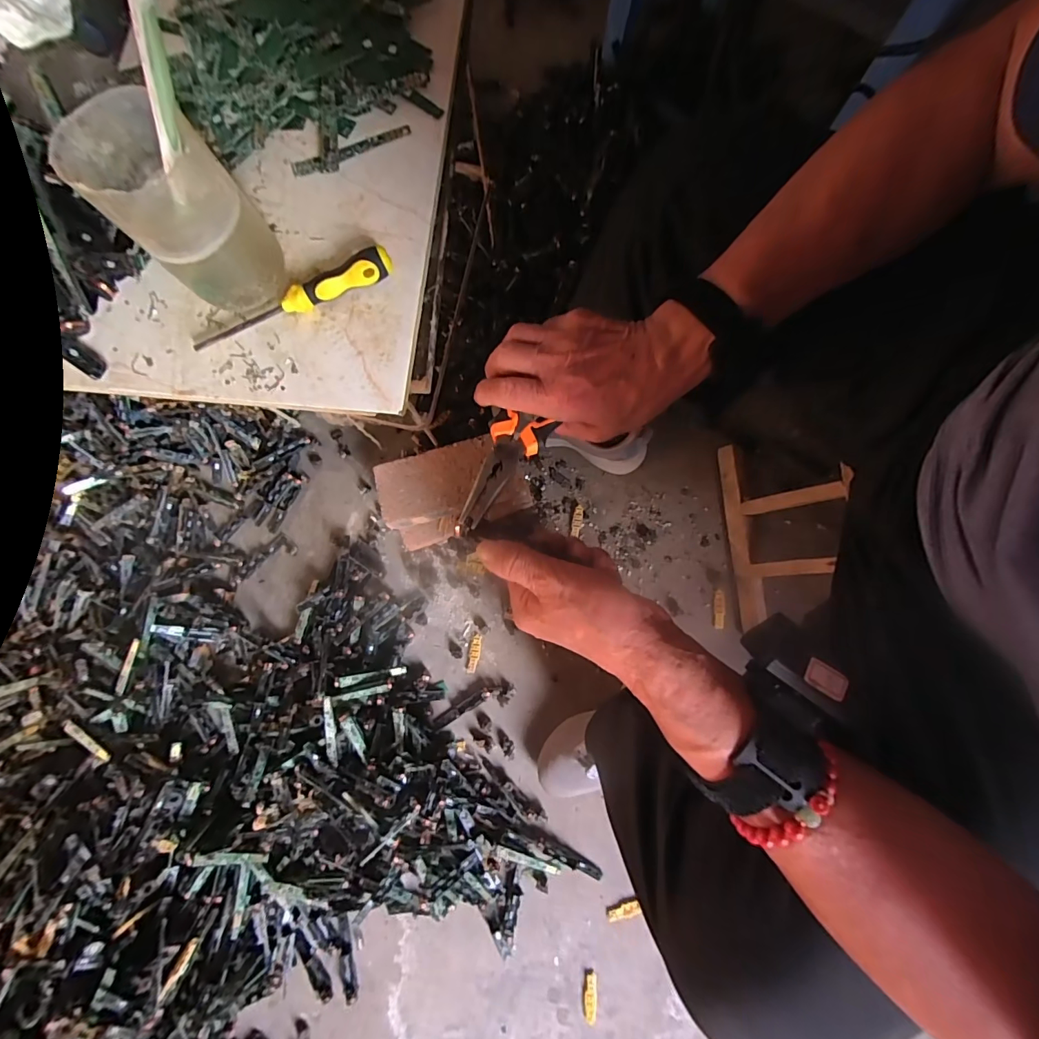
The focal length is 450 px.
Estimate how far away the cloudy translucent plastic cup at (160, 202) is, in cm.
30.0
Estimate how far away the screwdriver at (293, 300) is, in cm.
33.4
